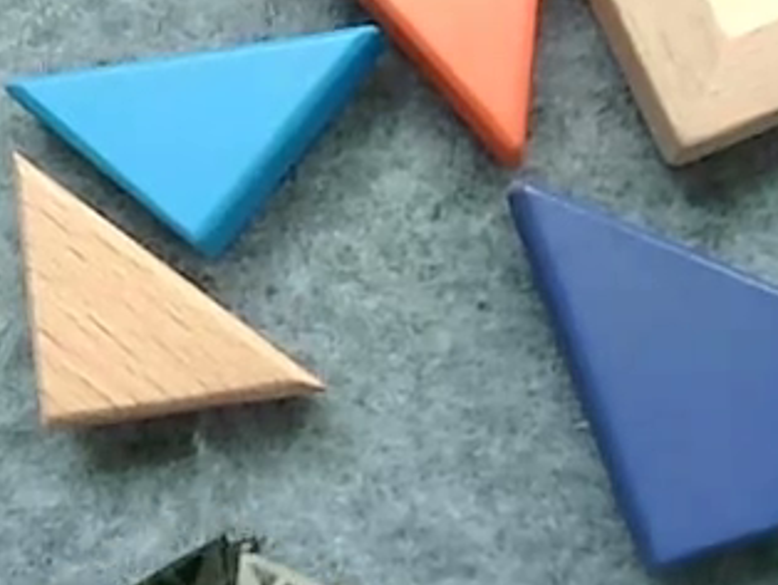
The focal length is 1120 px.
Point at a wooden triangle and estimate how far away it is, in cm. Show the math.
Location: (122, 311)
Opposite edges: (56, 422), (171, 268)
Size in the image = √((171 − 56)² + (422 − 268)²) = 192 px
Physical size ≈ 2.3 cm
Distance from the camera = focal length × physical size ÷ size in the image = 1120 × 2.3 ÷ 192 = 13.4 cm
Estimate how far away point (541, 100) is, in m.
0.139
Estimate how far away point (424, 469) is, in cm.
13.7
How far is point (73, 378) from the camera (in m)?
0.135
